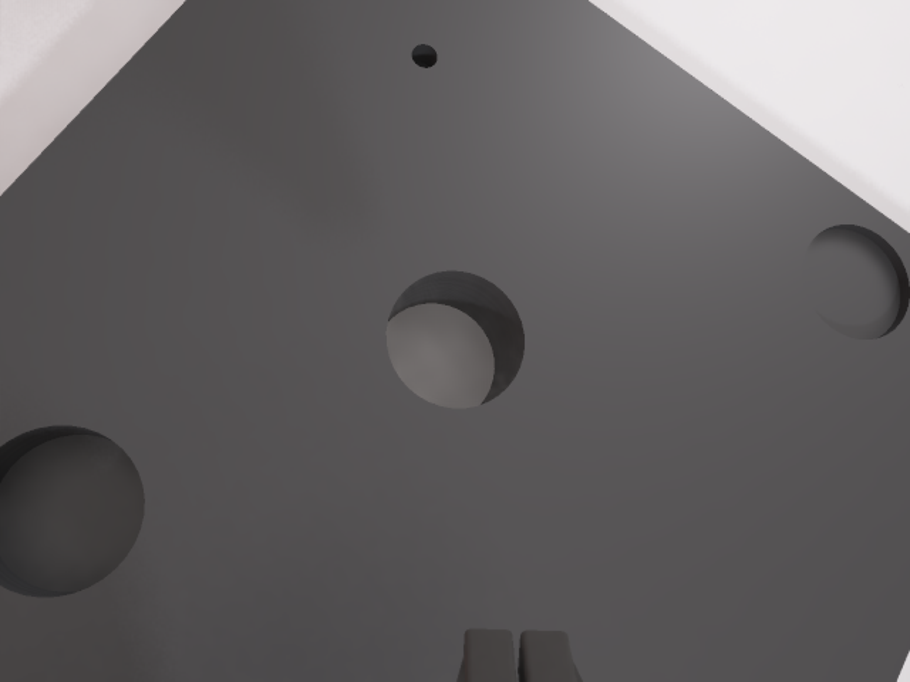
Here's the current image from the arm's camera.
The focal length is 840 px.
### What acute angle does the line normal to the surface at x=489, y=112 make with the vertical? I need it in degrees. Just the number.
0

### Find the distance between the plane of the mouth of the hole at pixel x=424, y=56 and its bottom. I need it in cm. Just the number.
0.7

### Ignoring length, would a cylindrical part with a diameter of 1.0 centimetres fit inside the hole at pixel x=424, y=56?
Nope

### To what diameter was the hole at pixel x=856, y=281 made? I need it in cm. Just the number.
2.9

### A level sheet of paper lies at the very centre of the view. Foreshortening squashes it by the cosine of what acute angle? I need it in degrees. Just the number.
17

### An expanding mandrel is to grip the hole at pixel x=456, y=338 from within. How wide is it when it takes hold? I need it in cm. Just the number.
3.0

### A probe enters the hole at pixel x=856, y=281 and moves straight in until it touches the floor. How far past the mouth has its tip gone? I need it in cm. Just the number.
0.3

